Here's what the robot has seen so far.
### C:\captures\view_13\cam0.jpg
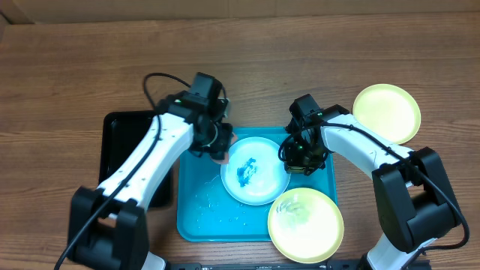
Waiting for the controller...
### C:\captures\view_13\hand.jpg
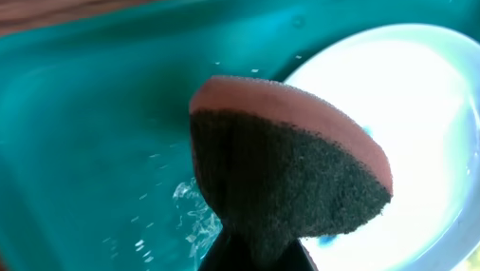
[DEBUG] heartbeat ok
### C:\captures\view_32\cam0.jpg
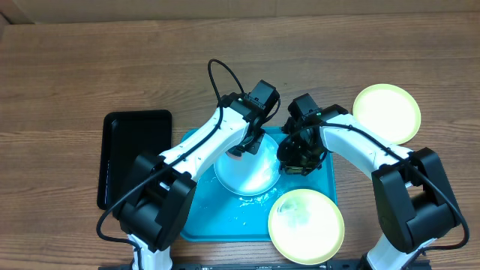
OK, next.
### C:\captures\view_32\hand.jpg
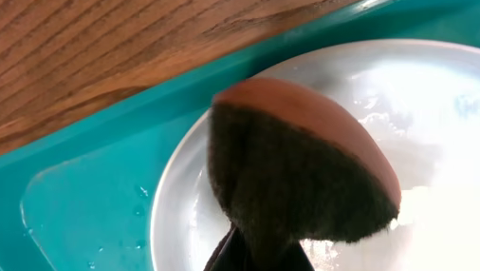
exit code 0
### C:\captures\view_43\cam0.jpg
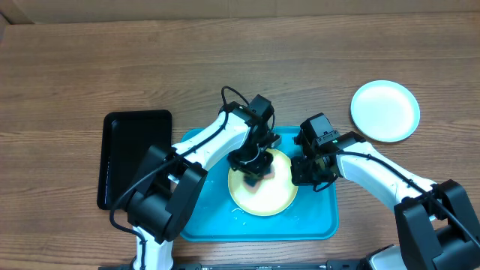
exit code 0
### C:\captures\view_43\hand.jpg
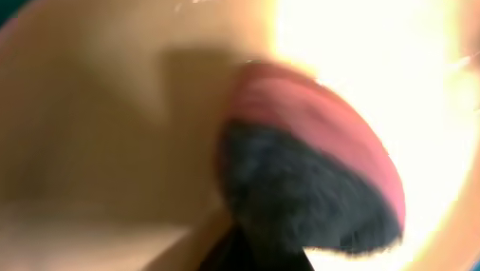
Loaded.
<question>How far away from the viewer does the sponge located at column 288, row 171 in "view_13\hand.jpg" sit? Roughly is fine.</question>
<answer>7 cm</answer>
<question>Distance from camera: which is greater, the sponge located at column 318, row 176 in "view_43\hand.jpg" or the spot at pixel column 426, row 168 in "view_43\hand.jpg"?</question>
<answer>The spot at pixel column 426, row 168 in "view_43\hand.jpg"</answer>
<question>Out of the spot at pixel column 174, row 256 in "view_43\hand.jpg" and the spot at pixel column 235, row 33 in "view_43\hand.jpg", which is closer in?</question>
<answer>The spot at pixel column 235, row 33 in "view_43\hand.jpg"</answer>
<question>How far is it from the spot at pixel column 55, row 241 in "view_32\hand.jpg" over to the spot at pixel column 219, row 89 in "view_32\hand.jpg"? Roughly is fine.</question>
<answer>14 cm</answer>
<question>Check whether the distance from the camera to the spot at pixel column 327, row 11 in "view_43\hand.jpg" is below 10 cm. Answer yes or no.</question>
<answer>Yes</answer>
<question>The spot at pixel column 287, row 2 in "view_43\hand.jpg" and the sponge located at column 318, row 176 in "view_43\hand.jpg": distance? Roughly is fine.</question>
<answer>4 cm</answer>
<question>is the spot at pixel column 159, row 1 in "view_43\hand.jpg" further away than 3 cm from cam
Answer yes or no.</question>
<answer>Yes</answer>
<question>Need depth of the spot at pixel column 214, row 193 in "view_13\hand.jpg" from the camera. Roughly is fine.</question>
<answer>7 cm</answer>
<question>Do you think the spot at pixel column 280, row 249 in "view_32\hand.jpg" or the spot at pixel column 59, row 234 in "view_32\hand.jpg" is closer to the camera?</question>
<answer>The spot at pixel column 280, row 249 in "view_32\hand.jpg"</answer>
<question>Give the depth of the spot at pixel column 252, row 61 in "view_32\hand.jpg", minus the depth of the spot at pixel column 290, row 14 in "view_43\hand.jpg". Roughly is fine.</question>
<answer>4 cm</answer>
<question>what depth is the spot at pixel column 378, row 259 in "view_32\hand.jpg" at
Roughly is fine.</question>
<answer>14 cm</answer>
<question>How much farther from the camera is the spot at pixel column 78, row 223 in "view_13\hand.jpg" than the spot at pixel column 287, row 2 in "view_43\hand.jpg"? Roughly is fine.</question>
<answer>11 cm</answer>
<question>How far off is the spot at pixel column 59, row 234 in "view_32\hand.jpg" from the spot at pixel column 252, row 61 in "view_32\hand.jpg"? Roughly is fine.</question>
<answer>15 cm</answer>
